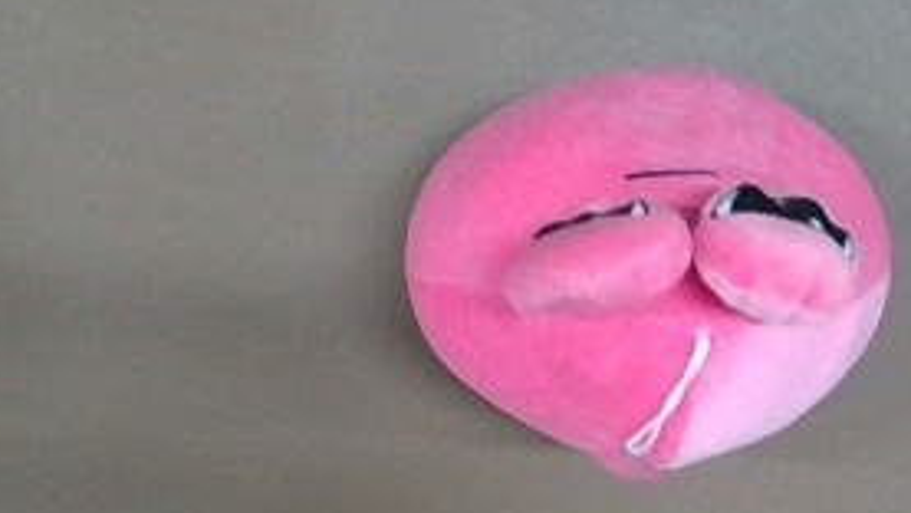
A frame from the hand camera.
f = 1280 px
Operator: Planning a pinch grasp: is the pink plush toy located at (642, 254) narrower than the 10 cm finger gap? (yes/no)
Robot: no
